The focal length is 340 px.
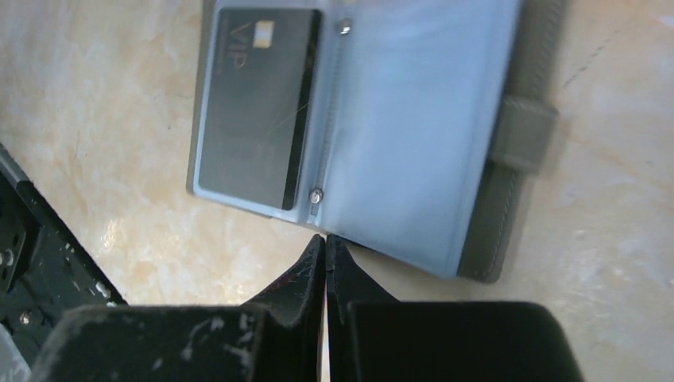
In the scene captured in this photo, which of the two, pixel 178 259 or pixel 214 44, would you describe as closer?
pixel 214 44

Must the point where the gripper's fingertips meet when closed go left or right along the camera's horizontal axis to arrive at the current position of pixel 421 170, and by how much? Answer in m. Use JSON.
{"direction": "right", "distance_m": 0.035}

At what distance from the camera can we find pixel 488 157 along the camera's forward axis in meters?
0.122

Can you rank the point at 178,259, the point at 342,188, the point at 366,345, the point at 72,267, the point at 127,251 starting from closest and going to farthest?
the point at 366,345 → the point at 342,188 → the point at 178,259 → the point at 127,251 → the point at 72,267

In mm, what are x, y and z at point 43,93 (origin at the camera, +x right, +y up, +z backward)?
(-223, 76, -258)

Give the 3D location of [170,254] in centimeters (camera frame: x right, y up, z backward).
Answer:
(-9.9, -3.6, -20.4)

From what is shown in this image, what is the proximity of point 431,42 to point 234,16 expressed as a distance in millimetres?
90

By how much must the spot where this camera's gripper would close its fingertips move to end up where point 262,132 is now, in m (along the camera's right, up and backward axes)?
(-0.029, 0.047, -0.003)

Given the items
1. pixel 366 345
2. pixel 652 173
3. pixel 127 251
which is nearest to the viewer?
pixel 366 345

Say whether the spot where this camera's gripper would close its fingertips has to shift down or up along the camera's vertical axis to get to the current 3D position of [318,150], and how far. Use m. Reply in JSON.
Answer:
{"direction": "up", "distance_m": 0.039}

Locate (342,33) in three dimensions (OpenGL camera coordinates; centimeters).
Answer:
(0.2, 6.6, -14.2)

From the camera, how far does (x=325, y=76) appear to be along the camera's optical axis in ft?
0.473

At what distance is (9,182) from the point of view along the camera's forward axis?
11.06 inches

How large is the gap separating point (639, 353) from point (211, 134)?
18.4 centimetres

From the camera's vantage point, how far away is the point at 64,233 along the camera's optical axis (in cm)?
25.4

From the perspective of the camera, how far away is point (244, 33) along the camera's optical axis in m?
0.153

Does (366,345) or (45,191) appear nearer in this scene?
(366,345)

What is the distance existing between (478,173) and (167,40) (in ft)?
0.605

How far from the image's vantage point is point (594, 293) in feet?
0.372

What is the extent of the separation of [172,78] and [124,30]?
5.6 centimetres

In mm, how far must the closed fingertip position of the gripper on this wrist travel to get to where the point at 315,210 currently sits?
14

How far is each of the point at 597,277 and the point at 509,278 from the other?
0.027m

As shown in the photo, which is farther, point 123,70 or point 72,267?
point 72,267

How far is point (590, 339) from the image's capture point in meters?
0.115

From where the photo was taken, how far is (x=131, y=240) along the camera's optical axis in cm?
22.0

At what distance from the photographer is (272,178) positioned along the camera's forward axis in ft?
0.497
